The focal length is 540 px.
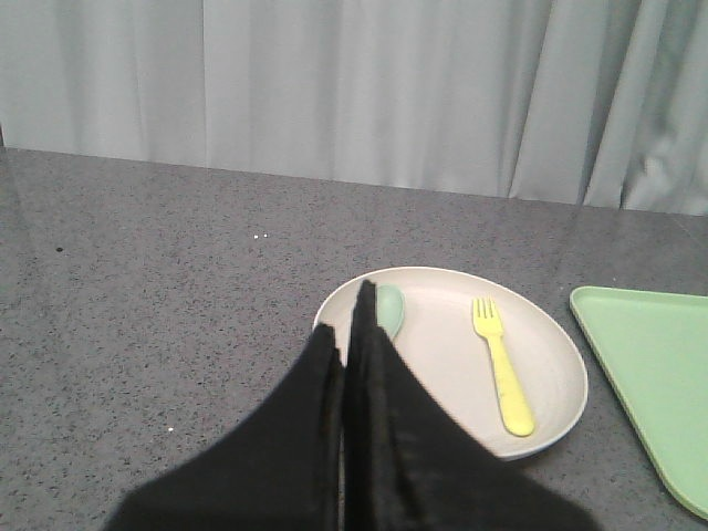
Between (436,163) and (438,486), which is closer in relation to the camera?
(438,486)

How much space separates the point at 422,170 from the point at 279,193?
0.205 m

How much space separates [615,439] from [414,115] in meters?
0.463

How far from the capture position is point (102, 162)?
0.764 m

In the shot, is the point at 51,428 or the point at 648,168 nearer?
the point at 51,428

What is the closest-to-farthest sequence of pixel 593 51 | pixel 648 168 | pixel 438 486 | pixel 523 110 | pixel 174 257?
pixel 438 486 → pixel 174 257 → pixel 593 51 → pixel 523 110 → pixel 648 168

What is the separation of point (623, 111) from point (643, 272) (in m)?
0.220

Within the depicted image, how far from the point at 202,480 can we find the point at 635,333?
55.5 centimetres

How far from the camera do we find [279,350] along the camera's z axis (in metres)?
0.468

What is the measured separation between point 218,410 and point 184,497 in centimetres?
37.1

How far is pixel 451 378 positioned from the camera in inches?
18.02

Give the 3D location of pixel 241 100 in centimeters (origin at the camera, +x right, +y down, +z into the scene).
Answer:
(-15.1, -18.8, 72.5)

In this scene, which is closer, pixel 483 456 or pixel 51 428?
pixel 483 456

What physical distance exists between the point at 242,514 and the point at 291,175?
74.2cm

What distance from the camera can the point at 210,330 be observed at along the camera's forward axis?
0.482 metres

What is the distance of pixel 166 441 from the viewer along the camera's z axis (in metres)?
0.379

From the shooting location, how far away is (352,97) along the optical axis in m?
0.721

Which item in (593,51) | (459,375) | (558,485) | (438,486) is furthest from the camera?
(593,51)

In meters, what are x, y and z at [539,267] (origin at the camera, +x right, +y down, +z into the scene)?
(0.213, 0.030, 0.628)

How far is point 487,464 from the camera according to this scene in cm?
6.9

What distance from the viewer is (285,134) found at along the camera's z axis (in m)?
0.750

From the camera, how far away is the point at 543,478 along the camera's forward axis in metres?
0.383

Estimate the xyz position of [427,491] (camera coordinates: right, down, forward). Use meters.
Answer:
(0.008, 0.029, 0.063)
